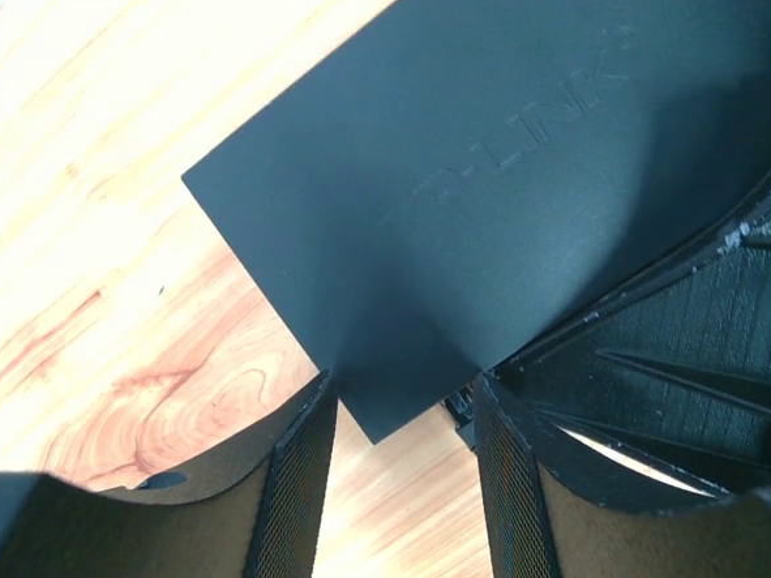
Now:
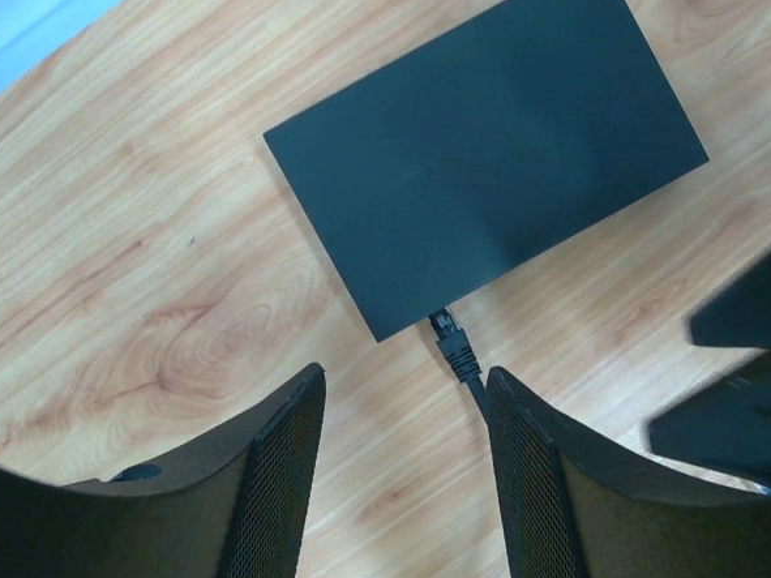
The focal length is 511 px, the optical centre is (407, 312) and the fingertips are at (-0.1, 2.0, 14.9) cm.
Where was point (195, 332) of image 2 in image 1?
[175, 403]
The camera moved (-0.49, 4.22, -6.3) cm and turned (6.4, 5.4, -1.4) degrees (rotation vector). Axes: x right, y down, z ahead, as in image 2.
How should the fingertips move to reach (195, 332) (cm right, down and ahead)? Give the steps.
Match in image 1: (175, 403)
Lens distortion: small
Without the rotation = (175, 403) rotated by (-6.4, -5.4, 1.4) degrees = (104, 463)
Disparity in y = 463 − 332 = 131 px
Pixels from centre = 463 − 312 = 151 px
Depth = (focal length × move down − pixels from centre × move ahead) / disparity = (511 × 4.22 − 151 × (-6.3)) / 131 = (2156.42 − (-951.3)) / 131 = 3107.72 / 131 = 23.7 cm
Right of the camera = (x − centre x) × depth / focal length = (195 − 407) × 23.7 / 511 = -9.8 cm
Down from the camera = (y − centre y) × depth / focal length = (332 − 312) × 23.7 / 511 = 0.9 cm
From the fingertips = (right, down, depth) − fingertips = (-9.8, 0.9, 23.7) − (-0.1, 2.0, 14.9) = (-9.7, -1.1, 8.8) cm
Would the fingertips close on that exact spot? no
